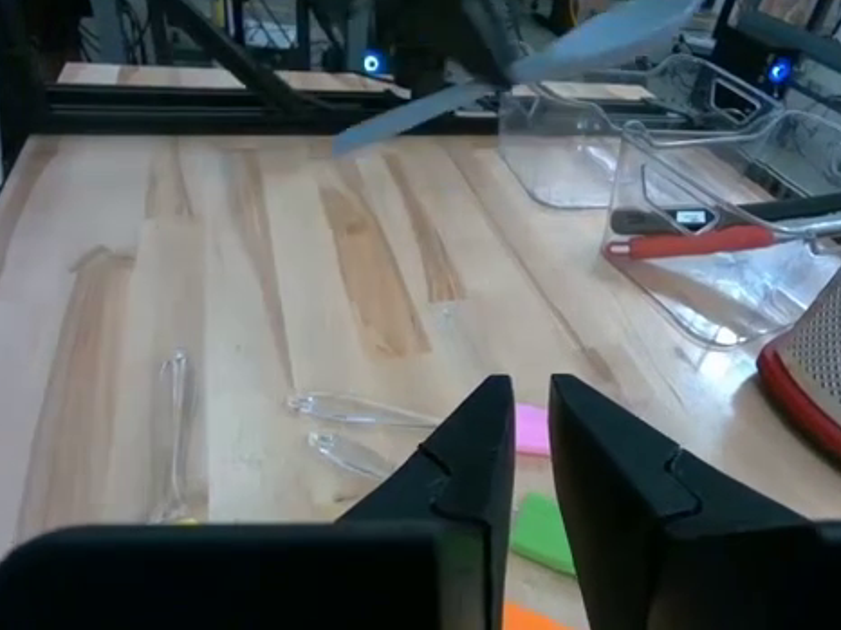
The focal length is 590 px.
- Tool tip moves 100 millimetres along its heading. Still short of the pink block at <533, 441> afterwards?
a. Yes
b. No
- a.
